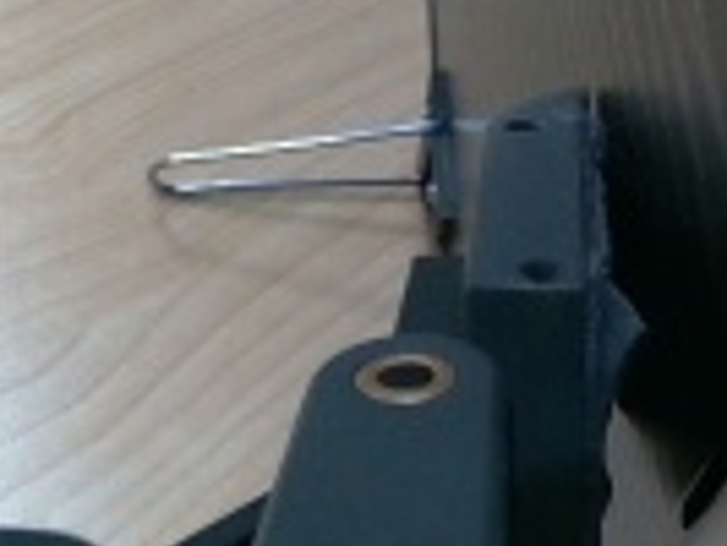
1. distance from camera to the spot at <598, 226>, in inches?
3.8 in
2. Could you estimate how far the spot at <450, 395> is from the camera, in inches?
3.0 in
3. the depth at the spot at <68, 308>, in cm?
28.2 cm
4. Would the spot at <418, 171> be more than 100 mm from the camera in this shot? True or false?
True
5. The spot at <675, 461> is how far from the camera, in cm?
8.7 cm
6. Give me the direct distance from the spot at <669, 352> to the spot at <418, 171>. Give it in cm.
24.0 cm
